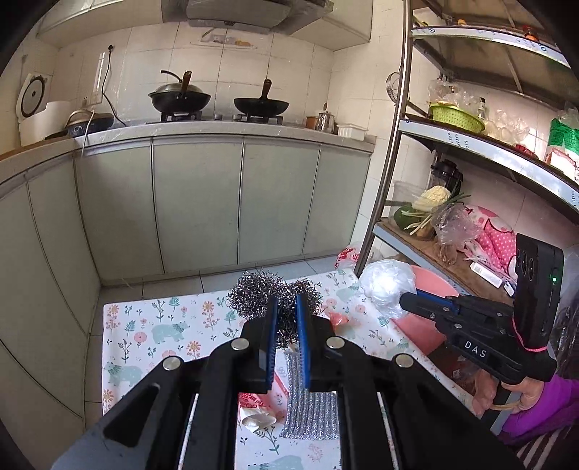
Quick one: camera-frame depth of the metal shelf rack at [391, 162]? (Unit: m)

0.680 m

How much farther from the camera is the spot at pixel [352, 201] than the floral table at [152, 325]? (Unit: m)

1.022 m

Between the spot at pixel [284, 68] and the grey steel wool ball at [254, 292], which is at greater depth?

The spot at pixel [284, 68]

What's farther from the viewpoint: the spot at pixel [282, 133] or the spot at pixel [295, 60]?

The spot at pixel [295, 60]

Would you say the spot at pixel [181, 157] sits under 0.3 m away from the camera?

No

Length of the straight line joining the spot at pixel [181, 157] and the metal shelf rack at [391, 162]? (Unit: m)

0.808 m

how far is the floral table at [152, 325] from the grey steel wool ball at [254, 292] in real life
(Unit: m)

0.259 m

